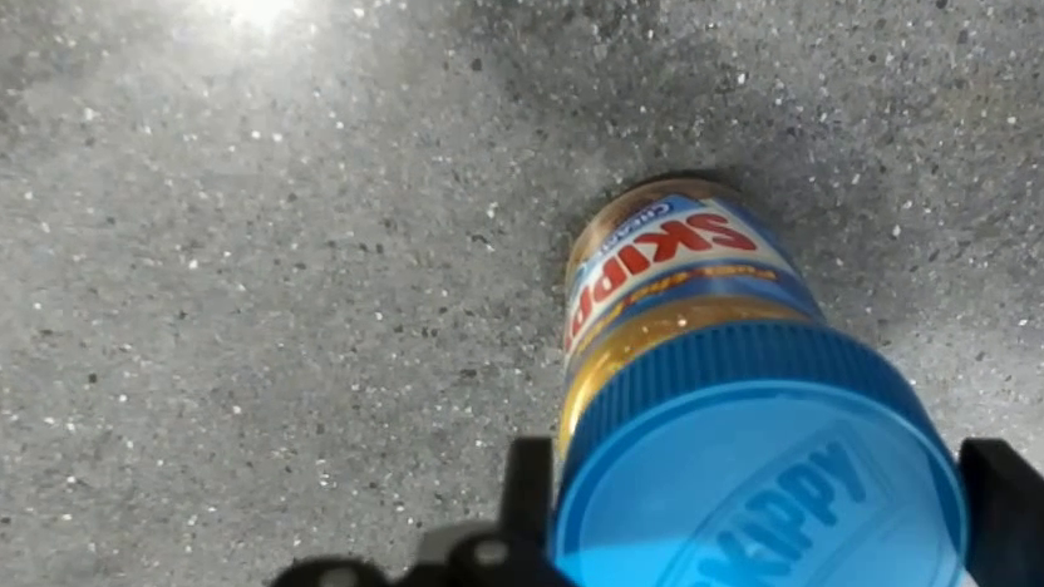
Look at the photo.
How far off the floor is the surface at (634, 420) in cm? 15.8 centimeters
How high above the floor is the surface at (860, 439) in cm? 16.2 centimeters
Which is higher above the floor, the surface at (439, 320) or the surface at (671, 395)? the surface at (671, 395)
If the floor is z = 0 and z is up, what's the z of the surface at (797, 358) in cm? 15.3 centimeters
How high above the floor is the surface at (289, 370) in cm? 0.0 centimeters
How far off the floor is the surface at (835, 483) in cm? 16.3 centimeters
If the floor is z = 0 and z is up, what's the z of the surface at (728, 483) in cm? 16.1 centimeters
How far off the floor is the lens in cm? 29.6 centimeters
